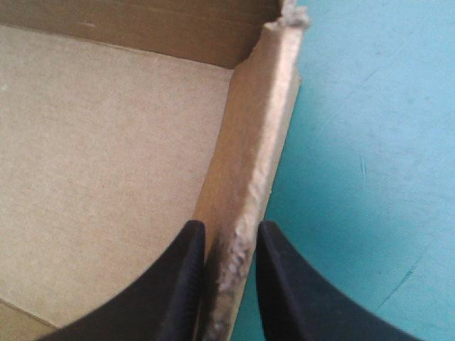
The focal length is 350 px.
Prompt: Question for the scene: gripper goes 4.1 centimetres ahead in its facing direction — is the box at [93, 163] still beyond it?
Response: yes

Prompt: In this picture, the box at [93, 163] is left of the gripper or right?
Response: left

